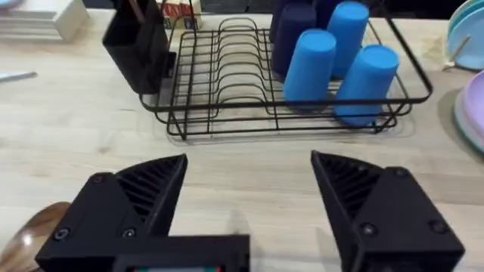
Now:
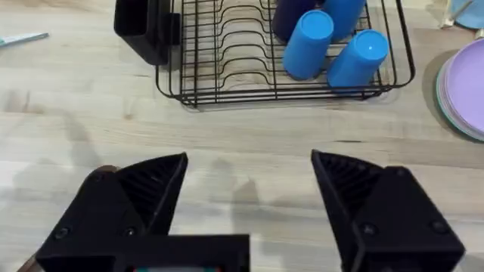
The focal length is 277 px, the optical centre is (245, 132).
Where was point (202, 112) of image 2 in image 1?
[191, 145]
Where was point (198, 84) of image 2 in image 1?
[189, 117]
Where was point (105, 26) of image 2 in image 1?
[98, 66]
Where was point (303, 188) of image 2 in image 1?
[319, 235]
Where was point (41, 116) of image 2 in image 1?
out of view
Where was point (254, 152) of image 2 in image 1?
[252, 189]
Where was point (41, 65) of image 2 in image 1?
[19, 100]
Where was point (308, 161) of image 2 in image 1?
[322, 200]
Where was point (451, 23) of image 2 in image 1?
[451, 64]
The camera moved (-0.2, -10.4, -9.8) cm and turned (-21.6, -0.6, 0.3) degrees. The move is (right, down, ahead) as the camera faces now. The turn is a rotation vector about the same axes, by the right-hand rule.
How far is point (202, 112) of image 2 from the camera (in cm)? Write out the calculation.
Same point in image 1: (191, 145)
Lens distortion: small
With the camera's turn undone = (191, 145) rotated by (21.6, 0.6, -0.3) degrees = (191, 37)
Parallax in y = 37 - 112 = -75 px
Pixels from centre = 37 - 132 = -95 px
Depth = (focal length * move down - pixels from centre * move ahead) / parallax = (277 * (-10.4) - (-95) * (-9.8)) / (-75) = (-2880.8 - 931) / (-75) = -3811.8 / (-75) = 50.8 cm
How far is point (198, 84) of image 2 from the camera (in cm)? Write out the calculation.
Same point in image 1: (189, 117)
Lens distortion: small
With the camera's turn undone = (189, 117) rotated by (21.6, 0.6, -0.3) degrees = (186, 5)
Parallax in y = 5 - 84 = -79 px
Pixels from centre = 5 - 132 = -127 px
Depth = (focal length * move down - pixels from centre * move ahead) / parallax = (277 * (-10.4) - (-127) * (-9.8)) / (-79) = (-2880.8 - 1244.6) / (-79) = -4125.4 / (-79) = 52.2 cm
